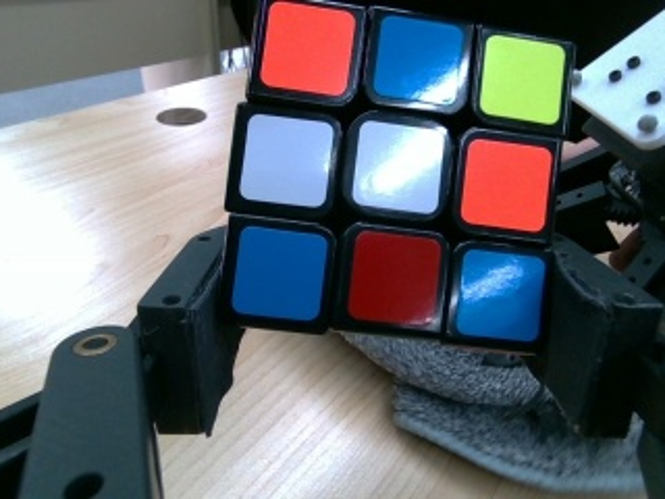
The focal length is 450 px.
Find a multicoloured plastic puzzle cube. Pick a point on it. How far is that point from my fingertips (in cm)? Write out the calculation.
Where the fingertips would meet: pixel (369, 275), depth: about 11.2 cm
Multicoloured plastic puzzle cube: pixel (400, 129), depth: about 8.7 cm
Forward = object depth - fingertip depth = 8.7 - 11.2 = -2.5 cm
Right of the fingertips: about 0.4 cm
Down from the fingertips: about -2.9 cm
Total distance = sqrt(forward^2 + right^2 + down^2) = sqrt((-2.5)^2 + 0.4^2 + (-2.9)^2) = 3.8 cm
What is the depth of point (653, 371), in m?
0.066
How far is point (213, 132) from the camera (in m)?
0.428
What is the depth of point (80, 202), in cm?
31.6
